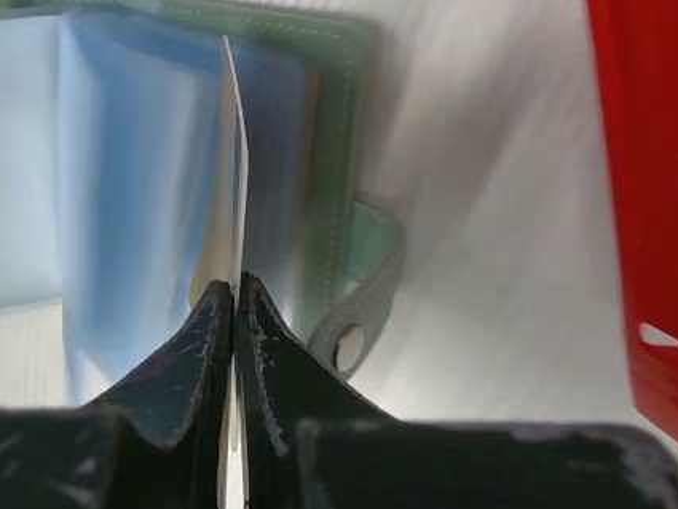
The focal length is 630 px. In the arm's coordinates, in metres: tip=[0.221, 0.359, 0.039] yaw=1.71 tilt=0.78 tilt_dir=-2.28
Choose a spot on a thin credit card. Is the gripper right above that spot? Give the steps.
Thin credit card: pixel (232, 177)
Going straight down, the gripper lands at: (270, 270)
Error right in the image ≈ -0.003 m
Error up in the image ≈ 0.027 m
Image right, in the arm's axes = (cos(yaw), sin(yaw)) = (cos(1.71), sin(1.71)) = (-0.139, 0.990)
Image up, in the arm's axes = (-sin(yaw), cos(yaw)) = (-0.990, -0.139)
Move = error right × image right + error up × image up = -0.003 × (-0.139, 0.990) + 0.027 × (-0.990, -0.139) = (-0.026, -0.007) m
New position = tip + move = (0.221, 0.359) + (-0.026, -0.007) = (0.195, 0.352) m
Distance to move = √((-0.026)² + (-0.007)²) = 0.027 m
Lined up (within 0.02 m)? 0.027 ≥ 0.02, so no
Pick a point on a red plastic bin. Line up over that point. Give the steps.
Red plastic bin: pixel (677, 106)
Going straight down, the gripper lands at: (270, 270)
Error right in the image ≈ 0.079 m
Error up in the image ≈ 0.054 m
Image right, in the arm's axes = (cos(yaw), sin(yaw)) = (cos(1.71), sin(1.71)) = (-0.139, 0.990)
Image up, in the arm's axes = (-sin(yaw), cos(yaw)) = (-0.990, -0.139)
Move = error right × image right + error up × image up = 0.079 × (-0.139, 0.990) + 0.054 × (-0.990, -0.139) = (-0.064, 0.071) m
New position = tip + move = (0.221, 0.359) + (-0.064, 0.071) = (0.157, 0.430) m
Distance to move = √((-0.064)² + 0.071²) = 0.096 m
Lined up before moving (within 0.02 m)? 0.096 ≥ 0.02, so no
